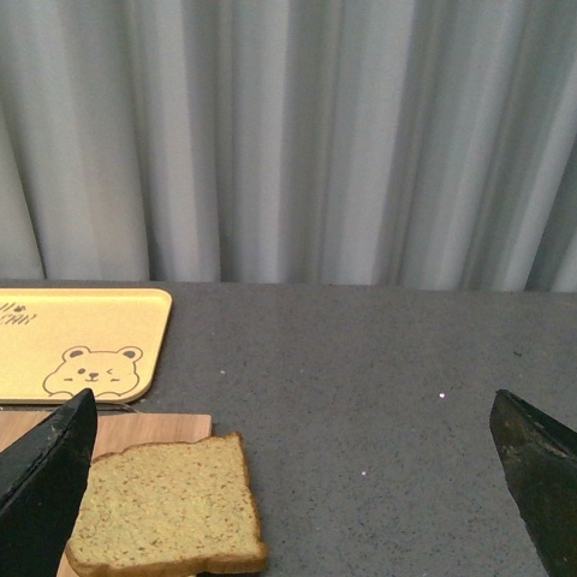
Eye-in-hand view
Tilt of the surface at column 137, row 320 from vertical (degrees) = 90 deg
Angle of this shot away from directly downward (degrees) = 61 deg
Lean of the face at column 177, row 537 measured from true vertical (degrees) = 89 deg
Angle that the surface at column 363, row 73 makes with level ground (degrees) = 88 deg
